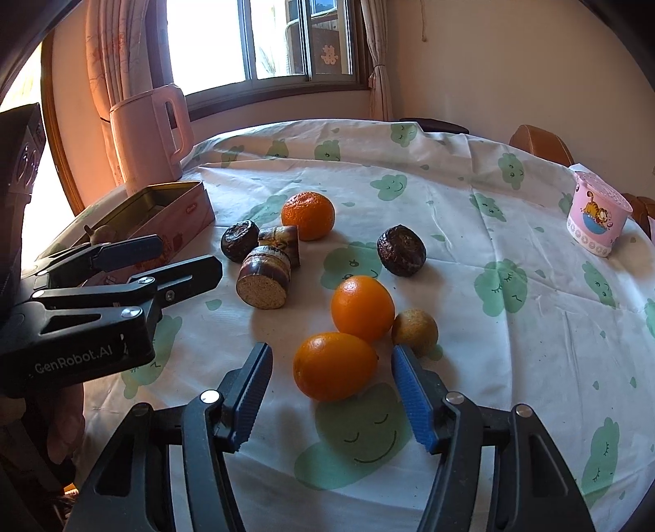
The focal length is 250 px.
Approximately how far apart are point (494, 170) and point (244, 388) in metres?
0.386

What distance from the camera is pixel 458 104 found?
1634 mm

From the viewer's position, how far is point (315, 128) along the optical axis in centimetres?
36.8

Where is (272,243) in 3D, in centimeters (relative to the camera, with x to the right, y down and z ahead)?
(-4.0, -2.7, 17.2)

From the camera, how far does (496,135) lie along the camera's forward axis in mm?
1601

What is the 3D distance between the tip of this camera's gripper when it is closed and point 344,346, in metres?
0.022

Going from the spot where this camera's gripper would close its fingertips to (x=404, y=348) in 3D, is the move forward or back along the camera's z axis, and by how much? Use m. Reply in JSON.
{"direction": "back", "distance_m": 0.023}

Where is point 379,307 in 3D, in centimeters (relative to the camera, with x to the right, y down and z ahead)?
(2.5, 1.3, 12.5)

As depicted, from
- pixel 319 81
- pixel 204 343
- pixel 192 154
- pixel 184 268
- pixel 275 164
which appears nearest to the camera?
pixel 184 268

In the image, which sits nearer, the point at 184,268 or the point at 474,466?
the point at 474,466

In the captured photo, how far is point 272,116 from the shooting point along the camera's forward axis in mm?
1253

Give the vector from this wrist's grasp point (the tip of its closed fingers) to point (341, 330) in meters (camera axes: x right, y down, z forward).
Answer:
(0.005, -0.011, 0.001)

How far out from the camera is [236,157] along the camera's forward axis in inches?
15.44

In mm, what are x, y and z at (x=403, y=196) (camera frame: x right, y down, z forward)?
(84, -99, 269)

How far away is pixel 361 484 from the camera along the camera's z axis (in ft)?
0.275

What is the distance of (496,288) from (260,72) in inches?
67.27

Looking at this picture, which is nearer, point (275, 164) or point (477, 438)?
point (477, 438)

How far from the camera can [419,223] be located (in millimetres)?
227

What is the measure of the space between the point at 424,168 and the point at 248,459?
369mm

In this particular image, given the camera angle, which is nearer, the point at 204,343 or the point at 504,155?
the point at 204,343

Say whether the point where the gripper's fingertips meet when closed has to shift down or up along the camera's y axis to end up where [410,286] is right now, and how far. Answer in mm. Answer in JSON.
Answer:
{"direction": "up", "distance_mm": 34}

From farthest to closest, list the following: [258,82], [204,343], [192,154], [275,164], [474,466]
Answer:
[258,82] > [192,154] > [275,164] > [204,343] > [474,466]

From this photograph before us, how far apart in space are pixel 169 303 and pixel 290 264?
0.097m

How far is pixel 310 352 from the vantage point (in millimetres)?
108

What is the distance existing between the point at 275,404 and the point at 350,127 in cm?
39.5

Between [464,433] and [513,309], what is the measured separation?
0.129m

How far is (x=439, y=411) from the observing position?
68 mm
